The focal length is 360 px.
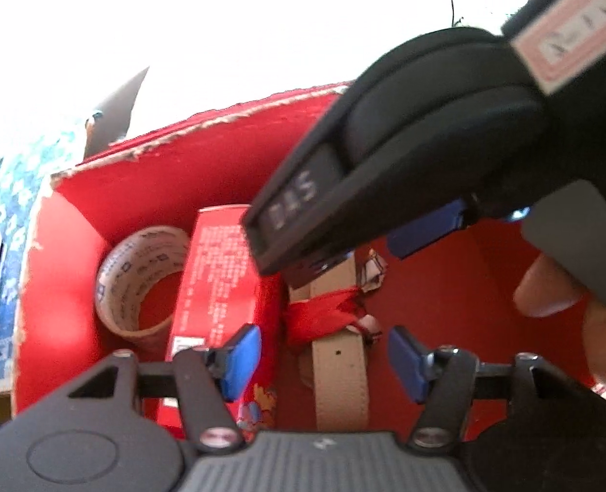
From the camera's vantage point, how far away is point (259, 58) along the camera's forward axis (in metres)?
0.39

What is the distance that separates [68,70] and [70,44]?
5.4cm

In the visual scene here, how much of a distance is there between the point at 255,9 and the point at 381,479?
0.58 m

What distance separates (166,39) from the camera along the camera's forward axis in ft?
1.51

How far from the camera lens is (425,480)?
0.05m

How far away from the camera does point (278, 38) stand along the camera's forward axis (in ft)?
1.35

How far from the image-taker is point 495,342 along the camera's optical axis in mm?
191

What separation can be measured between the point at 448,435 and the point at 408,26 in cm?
48.6

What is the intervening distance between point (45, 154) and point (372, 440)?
0.50 m

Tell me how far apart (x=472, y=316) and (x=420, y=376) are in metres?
0.13

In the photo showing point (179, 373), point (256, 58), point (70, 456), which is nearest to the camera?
point (70, 456)

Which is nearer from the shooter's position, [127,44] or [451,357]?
[451,357]

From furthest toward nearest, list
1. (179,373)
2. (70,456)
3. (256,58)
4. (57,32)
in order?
(57,32)
(256,58)
(179,373)
(70,456)

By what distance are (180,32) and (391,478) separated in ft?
1.94

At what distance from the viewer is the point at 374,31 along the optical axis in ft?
1.30

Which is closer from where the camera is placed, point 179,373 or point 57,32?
point 179,373

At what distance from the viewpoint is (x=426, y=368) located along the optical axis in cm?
9.7

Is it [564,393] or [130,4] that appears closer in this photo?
[564,393]

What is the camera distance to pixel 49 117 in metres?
0.43

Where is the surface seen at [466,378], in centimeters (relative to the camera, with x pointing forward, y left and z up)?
(8.1, -4.1, -3.4)

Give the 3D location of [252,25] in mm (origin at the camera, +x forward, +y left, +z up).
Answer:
(441, 77, 312)

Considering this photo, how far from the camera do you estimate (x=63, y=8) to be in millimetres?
406

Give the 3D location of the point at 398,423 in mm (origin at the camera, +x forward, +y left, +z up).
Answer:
(180, -52, -99)
